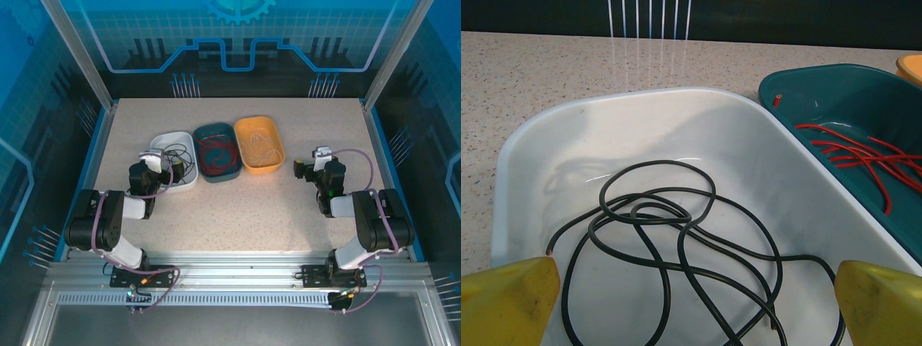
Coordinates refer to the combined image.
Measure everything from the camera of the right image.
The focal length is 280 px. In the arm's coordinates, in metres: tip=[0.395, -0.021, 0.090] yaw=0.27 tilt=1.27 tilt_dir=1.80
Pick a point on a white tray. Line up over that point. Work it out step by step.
White tray: at (547, 144)
Going straight down, the gripper lands at: (676, 340)
Offset right in the picture ~ -0.086 m
Offset up in the picture ~ 0.086 m
Picture right, in the arm's axes = (cos(yaw), sin(yaw)) = (cos(0.27), sin(0.27)) = (0.964, 0.267)
Picture up, in the arm's axes = (-sin(yaw), cos(yaw)) = (-0.267, 0.964)
Move = offset right * picture right + offset up * picture up = -0.086 * (0.964, 0.267) + 0.086 * (-0.267, 0.964) = (-0.106, 0.060) m
Goal = tip + move = (0.395, -0.021) + (-0.106, 0.060) = (0.289, 0.039) m
Length of the move = sqrt((-0.106)**2 + 0.060**2) = 0.122 m
Lined up already (within 0.02 m)? 0.122 >= 0.02, so no
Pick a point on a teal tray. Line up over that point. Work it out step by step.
Teal tray: at (836, 94)
Going straight down, the gripper lands at: (676, 340)
Offset right in the picture ~ 0.144 m
Offset up in the picture ~ 0.212 m
Picture right, in the arm's axes = (cos(yaw), sin(yaw)) = (cos(0.27), sin(0.27)) = (0.964, 0.267)
Picture up, in the arm's axes = (-sin(yaw), cos(yaw)) = (-0.267, 0.964)
Move = offset right * picture right + offset up * picture up = 0.144 * (0.964, 0.267) + 0.212 * (-0.267, 0.964) = (0.082, 0.243) m
Goal = tip + move = (0.395, -0.021) + (0.082, 0.243) = (0.477, 0.222) m
Length of the move = sqrt(0.082**2 + 0.243**2) = 0.256 m
Lined up already (within 0.02 m)? 0.256 >= 0.02, so no
